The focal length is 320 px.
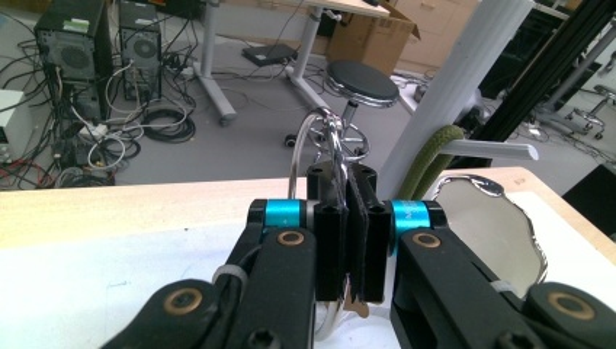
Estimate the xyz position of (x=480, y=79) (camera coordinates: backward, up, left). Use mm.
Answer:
(-147, 45, -81)

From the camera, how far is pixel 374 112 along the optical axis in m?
2.14

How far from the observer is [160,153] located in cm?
127.6

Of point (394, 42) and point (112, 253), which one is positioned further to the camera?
point (394, 42)

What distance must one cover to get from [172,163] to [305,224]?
1289mm

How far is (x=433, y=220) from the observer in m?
0.08

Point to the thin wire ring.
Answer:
(329, 156)

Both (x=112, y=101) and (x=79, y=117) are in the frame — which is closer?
(x=79, y=117)

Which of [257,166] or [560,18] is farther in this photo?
[560,18]

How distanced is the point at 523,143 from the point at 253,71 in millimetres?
2178

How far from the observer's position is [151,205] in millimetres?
332

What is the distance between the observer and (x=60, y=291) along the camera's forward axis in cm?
23.6

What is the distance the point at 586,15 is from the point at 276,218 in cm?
142.3

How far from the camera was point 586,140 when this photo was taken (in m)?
3.08

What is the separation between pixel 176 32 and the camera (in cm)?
203.6

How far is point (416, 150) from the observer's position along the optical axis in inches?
6.52

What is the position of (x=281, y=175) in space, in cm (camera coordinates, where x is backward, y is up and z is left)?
(-140.3, -0.3, 12.0)

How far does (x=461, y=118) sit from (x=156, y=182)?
2.02 metres

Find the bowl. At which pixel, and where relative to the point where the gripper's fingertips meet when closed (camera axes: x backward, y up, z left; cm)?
(494,224), offset (-21.5, -4.5, -18.6)
